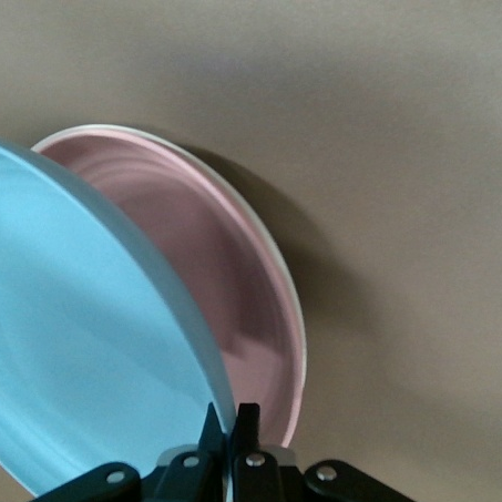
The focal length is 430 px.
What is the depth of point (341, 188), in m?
0.183
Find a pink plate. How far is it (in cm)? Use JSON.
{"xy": [197, 221], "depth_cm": 19.6}
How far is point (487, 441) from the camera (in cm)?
19.4
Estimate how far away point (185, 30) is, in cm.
18.9
